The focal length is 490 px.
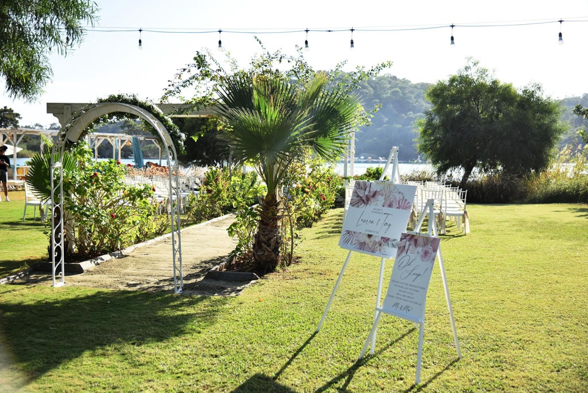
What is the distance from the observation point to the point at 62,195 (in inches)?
246

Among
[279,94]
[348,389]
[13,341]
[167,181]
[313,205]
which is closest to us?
[348,389]

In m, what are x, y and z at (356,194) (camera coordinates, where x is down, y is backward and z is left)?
(-0.02, -4.38, -0.55)

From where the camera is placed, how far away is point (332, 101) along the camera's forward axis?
6809 mm

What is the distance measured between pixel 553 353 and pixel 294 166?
17.0 feet

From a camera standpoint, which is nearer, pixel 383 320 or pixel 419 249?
pixel 419 249

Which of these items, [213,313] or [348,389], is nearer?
[348,389]

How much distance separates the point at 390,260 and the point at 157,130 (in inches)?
174

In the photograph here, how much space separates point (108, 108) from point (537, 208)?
44.7 feet

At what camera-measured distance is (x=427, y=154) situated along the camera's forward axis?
2231 centimetres

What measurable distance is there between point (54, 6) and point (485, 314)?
6575mm

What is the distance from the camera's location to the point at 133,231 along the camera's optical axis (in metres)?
8.89

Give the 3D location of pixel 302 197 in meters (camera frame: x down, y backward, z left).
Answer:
(0.03, -9.30, -0.16)

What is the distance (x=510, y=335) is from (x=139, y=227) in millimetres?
6405

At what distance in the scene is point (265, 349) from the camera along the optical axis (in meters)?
4.09

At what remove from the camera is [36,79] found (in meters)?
7.00

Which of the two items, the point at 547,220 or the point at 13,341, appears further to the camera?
the point at 547,220

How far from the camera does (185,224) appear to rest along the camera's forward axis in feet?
38.5

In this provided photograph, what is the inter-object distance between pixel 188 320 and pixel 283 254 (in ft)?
8.10

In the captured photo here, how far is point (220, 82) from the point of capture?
277 inches

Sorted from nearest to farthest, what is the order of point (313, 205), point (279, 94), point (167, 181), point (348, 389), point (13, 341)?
point (348, 389) < point (13, 341) < point (279, 94) < point (313, 205) < point (167, 181)

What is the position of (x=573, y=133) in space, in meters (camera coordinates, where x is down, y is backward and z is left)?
(-6.02, -46.69, -26.50)

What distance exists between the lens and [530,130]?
20438 mm
